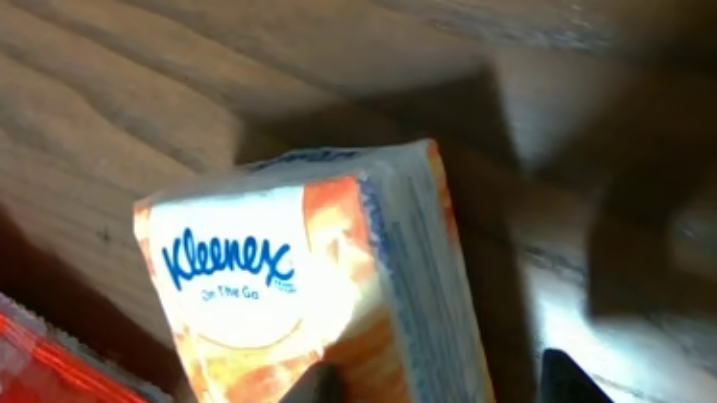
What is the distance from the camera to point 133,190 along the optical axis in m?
0.154

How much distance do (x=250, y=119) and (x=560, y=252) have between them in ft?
0.217

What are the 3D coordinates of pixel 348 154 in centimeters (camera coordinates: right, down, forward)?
(-0.1, -0.8, 10.8)

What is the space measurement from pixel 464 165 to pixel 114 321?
113mm

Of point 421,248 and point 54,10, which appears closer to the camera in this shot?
point 421,248

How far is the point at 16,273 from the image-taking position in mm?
191

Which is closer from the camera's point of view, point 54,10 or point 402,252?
point 402,252

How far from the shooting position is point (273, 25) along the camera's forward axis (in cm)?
11.8

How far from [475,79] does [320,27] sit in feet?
0.102

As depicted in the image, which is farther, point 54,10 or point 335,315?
point 54,10

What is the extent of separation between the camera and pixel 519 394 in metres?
0.115

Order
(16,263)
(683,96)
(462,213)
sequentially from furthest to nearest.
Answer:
1. (16,263)
2. (462,213)
3. (683,96)

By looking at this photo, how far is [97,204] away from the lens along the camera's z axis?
16.2cm

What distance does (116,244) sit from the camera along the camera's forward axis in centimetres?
16.3

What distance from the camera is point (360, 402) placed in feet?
0.311

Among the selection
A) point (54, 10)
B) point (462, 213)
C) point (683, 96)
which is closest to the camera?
point (683, 96)

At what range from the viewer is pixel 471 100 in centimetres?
10.2

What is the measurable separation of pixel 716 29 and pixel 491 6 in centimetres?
3.3

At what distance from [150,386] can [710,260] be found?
0.131 m

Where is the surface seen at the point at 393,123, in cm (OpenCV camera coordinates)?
(0.7, -1.4, 11.1)

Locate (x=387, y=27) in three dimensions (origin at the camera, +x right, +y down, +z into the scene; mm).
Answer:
(5, -30, 106)

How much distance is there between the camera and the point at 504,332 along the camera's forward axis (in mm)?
112
